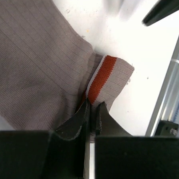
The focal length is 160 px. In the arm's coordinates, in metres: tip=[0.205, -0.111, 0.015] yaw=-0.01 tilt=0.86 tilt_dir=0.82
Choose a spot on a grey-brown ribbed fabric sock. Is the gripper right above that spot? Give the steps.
Grey-brown ribbed fabric sock: pixel (22, 60)
Going straight down, the gripper lands at: (88, 100)
Error right in the image ≈ -0.056 m
Error up in the image ≈ 0.044 m
Image right, in the arm's axes = (cos(yaw), sin(yaw)) = (cos(-0.01), sin(-0.01)) = (1.000, -0.010)
Image up, in the arm's axes = (-sin(yaw), cos(yaw)) = (0.010, 1.000)
Move = error right * image right + error up * image up = -0.056 * (1.000, -0.010) + 0.044 * (0.010, 1.000) = (-0.056, 0.045) m
Target = tip + move = (0.205, -0.111) + (-0.056, 0.045) = (0.149, -0.066) m
Distance to move = sqrt((-0.056)^2 + 0.045^2) = 0.072 m
Lined up (within 0.02 m)? 0.072 >= 0.02, so no
